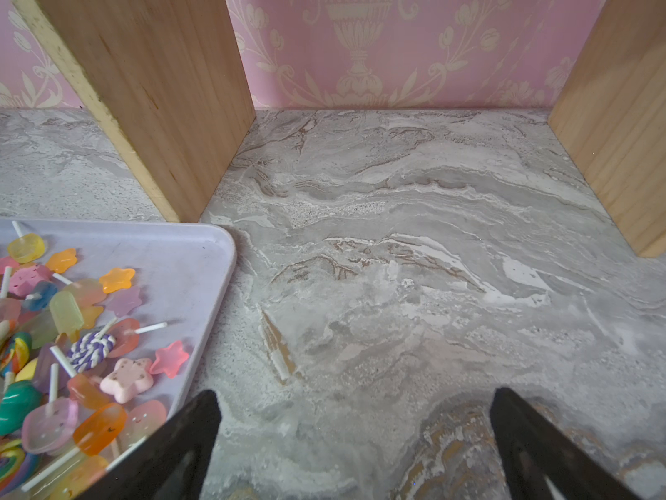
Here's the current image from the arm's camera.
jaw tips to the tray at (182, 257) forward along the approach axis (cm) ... 13.6
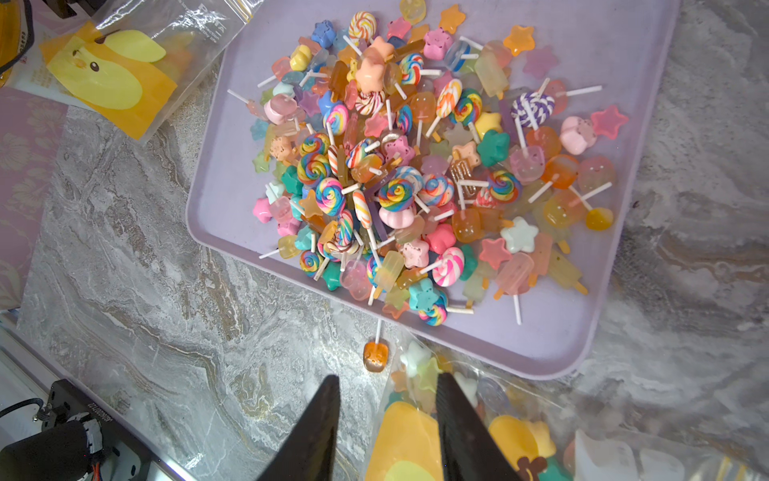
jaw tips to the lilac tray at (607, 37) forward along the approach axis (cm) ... 16.4
